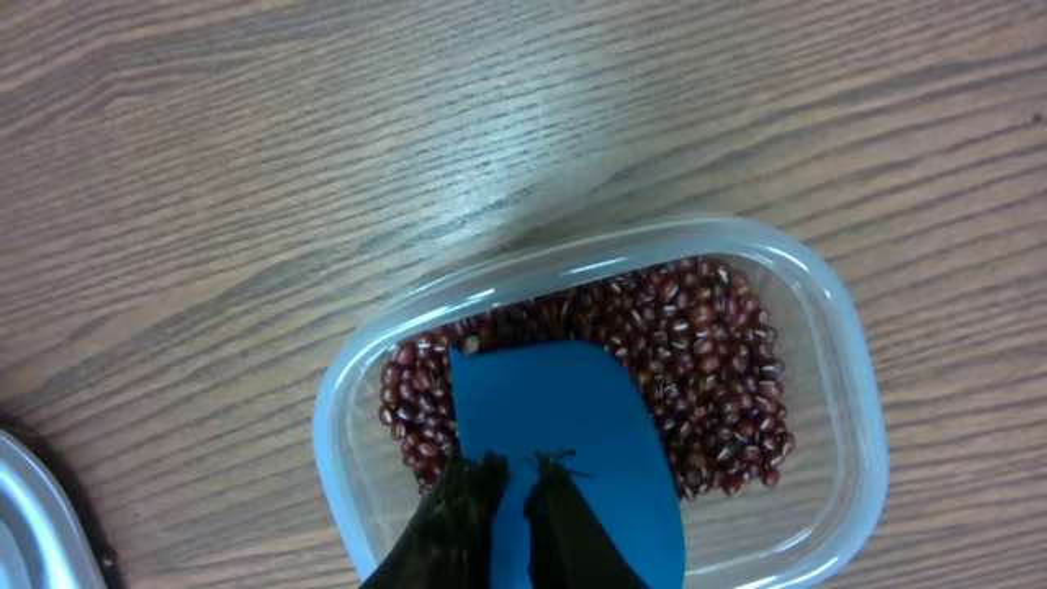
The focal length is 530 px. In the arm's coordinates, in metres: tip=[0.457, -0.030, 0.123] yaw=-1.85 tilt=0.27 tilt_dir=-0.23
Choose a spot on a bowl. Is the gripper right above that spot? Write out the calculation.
Bowl: at (772, 539)
Where the gripper would land: (524, 353)
Error right in the image ≈ 0.109 m
Error up in the image ≈ -0.094 m
Image right, in the arm's axes = (cos(yaw), sin(yaw)) = (cos(-1.85), sin(-1.85)) = (-0.276, -0.961)
Image up, in the arm's axes = (-sin(yaw), cos(yaw)) = (0.961, -0.276)
Move = error right * image right + error up * image up = 0.109 * (-0.276, -0.961) + (-0.094) * (0.961, -0.276) = (-0.120, -0.079) m
Goal = tip + move = (0.457, -0.030) + (-0.120, -0.079) = (0.337, -0.109) m
Length of the move = sqrt((-0.120)^2 + (-0.079)^2) = 0.144 m
Lined up (within 0.02 m)? 0.144 >= 0.02, so no
